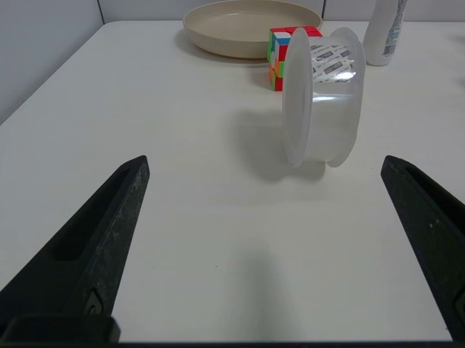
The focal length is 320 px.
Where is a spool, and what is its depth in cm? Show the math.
Pixel: (323, 98)
Opposite edges: (321, 161), (323, 36)
Apparent span = √((323 − 321)² + (161 − 36)²) = 125 px
Actual span ≈ 9.0 cm
Depth = focal length × actual span / apparent span = 320 × 9.0 / 125 = 23.0 cm
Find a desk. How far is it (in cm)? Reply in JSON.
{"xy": [199, 200], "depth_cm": 25.1}
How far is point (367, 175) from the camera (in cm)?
27.0
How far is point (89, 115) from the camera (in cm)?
34.3
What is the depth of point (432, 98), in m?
0.367
